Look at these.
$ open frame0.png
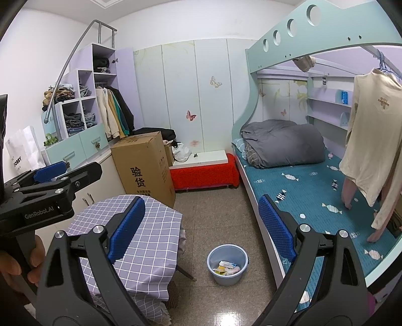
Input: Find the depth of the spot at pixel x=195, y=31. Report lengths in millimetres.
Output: Its depth is about 1442 millimetres.
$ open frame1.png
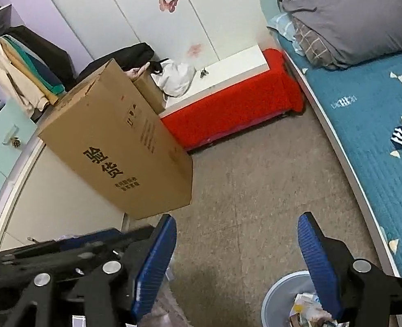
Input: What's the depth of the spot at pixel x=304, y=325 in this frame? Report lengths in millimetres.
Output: Roughly 674 millimetres from the viewpoint.
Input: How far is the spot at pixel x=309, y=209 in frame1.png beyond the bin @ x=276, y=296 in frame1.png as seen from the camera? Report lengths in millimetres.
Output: The spot at pixel x=309, y=209 in frame1.png sits 343 millimetres further back.
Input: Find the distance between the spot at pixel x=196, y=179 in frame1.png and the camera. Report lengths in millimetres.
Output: It's 1519 millimetres away.
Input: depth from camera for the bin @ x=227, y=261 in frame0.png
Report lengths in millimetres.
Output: I'd say 889 millimetres.
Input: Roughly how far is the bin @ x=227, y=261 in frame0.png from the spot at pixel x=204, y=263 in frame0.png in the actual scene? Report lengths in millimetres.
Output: It's about 201 millimetres.
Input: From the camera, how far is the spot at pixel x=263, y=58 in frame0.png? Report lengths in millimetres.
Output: It's 1098 millimetres away.
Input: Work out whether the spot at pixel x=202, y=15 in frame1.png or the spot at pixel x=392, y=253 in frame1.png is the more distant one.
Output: The spot at pixel x=202, y=15 in frame1.png is the farther one.
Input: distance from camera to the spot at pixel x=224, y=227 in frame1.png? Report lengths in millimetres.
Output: Approximately 1202 millimetres.
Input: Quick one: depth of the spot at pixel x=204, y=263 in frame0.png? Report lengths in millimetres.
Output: 968 millimetres.
